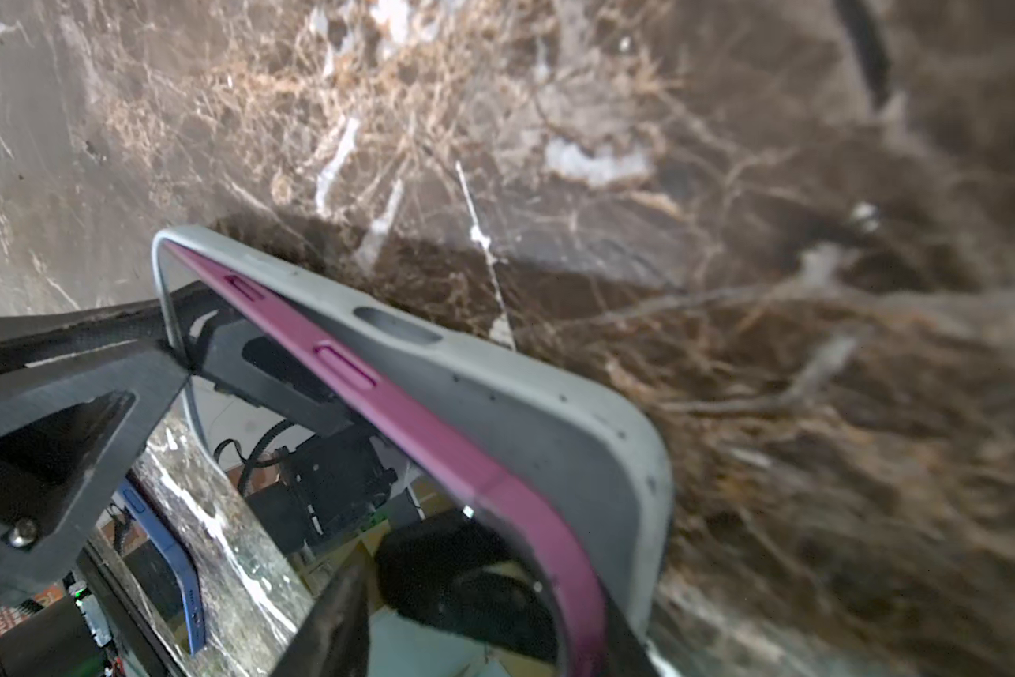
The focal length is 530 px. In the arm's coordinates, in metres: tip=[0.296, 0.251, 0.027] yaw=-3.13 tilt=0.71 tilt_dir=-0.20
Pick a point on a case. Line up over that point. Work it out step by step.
Case: at (526, 394)
Where the gripper would land: (509, 537)
Gap right in the picture ≈ 0.007 m
Gap up in the picture ≈ 0.037 m
Picture right, in the arm's axes = (cos(yaw), sin(yaw)) = (cos(-3.13), sin(-3.13)) = (-1.000, -0.012)
Picture up, in the arm's axes = (-sin(yaw), cos(yaw)) = (0.012, -1.000)
Move = gap right · picture right + gap up · picture up = 0.007 · (-1.000, -0.012) + 0.037 · (0.012, -1.000) = (-0.007, -0.037) m
Goal = tip + move = (0.296, 0.251) + (-0.007, -0.037) = (0.289, 0.214) m
Distance to move = √((-0.007)² + (-0.037)²) = 0.038 m
Lined up already (within 0.02 m)? 0.038 ≥ 0.02, so no
